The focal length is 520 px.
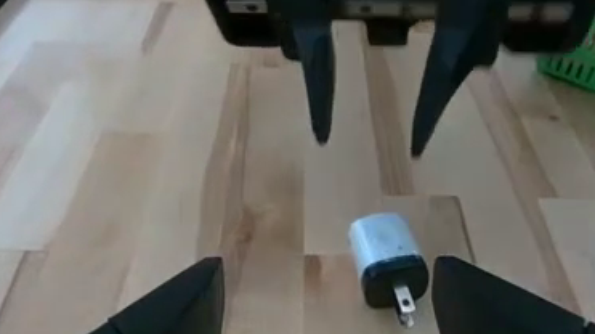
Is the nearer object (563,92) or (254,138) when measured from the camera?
(254,138)

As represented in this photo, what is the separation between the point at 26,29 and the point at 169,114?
0.178 meters

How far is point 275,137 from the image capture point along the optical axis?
33.4cm

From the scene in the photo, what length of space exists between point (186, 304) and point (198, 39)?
367 mm

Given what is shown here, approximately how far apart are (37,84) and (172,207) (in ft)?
0.544

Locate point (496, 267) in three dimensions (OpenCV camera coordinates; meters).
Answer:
(0.100, 0.051, 0.263)

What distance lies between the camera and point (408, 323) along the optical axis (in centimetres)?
23.5

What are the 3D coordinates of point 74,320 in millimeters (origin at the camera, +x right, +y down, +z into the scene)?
(-104, 71, 236)

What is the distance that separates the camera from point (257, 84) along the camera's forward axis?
37.5 cm

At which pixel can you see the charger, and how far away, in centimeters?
(385, 260), 22.8 centimeters

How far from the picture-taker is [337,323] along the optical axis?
9.37 inches

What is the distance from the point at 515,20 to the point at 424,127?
8.0cm

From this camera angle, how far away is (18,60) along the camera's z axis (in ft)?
1.289

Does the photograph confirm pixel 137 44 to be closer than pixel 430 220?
No

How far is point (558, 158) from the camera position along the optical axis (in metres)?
0.323

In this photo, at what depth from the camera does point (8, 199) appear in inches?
11.40

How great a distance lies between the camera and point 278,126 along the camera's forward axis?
1.122ft

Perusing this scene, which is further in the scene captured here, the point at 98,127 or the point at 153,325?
the point at 98,127
